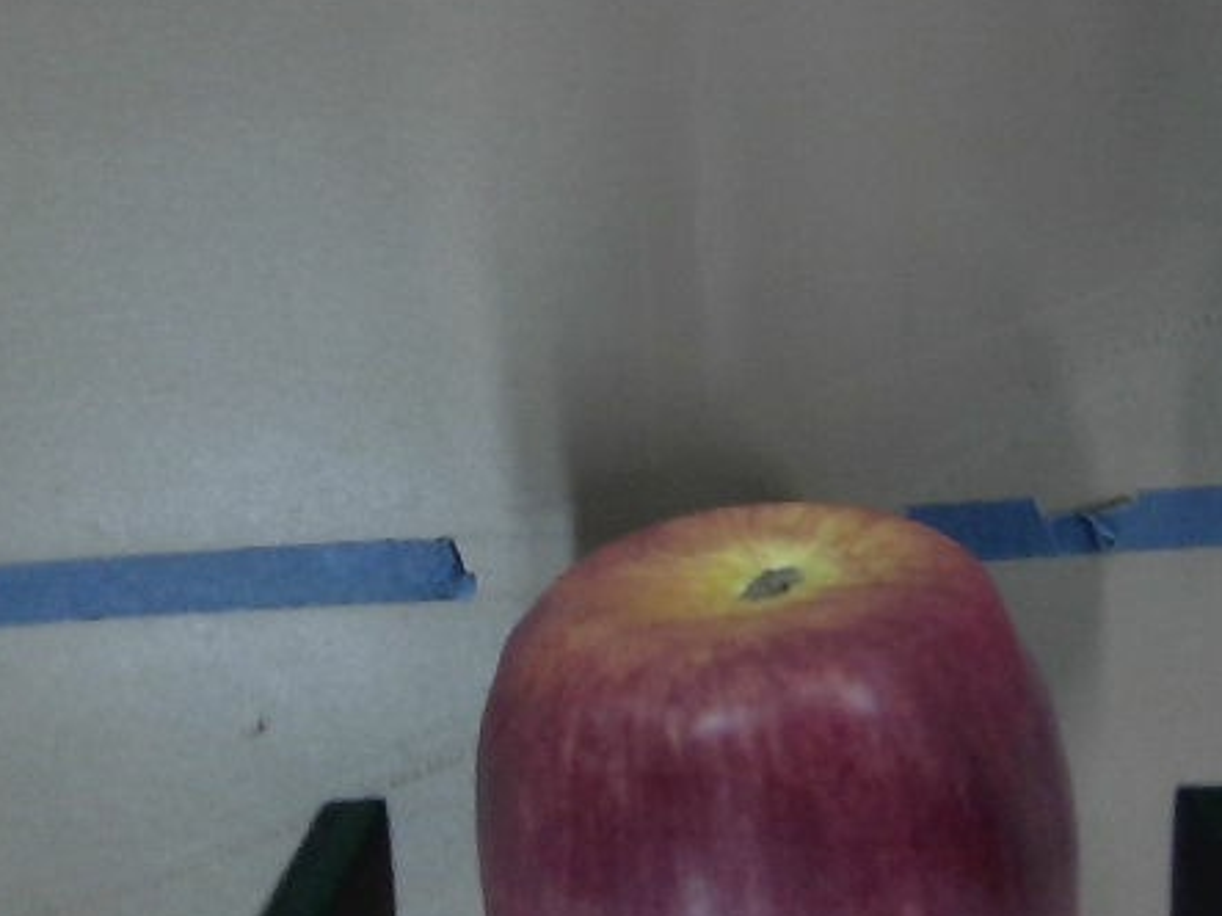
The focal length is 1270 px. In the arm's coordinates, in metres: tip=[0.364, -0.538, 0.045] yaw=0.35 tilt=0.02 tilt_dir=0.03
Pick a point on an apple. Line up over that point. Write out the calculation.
Apple: pixel (773, 787)
Where the gripper would land: (776, 829)
Gap right in the picture: about -0.003 m
Gap up in the picture: about 0.016 m
Picture right, in the arm's axes = (cos(yaw), sin(yaw)) = (cos(0.35), sin(0.35)) = (0.939, 0.343)
Picture up, in the arm's axes = (-sin(yaw), cos(yaw)) = (-0.343, 0.939)
Move = gap right * picture right + gap up * picture up = -0.003 * (0.939, 0.343) + 0.016 * (-0.343, 0.939) = (-0.008, 0.014) m
New position = tip + move = (0.364, -0.538) + (-0.008, 0.014) = (0.356, -0.524) m
Length of the move = sqrt((-0.008)^2 + 0.014^2) = 0.016 m
Lined up to begin with (within 0.02 m)? 0.016 < 0.02, so yes
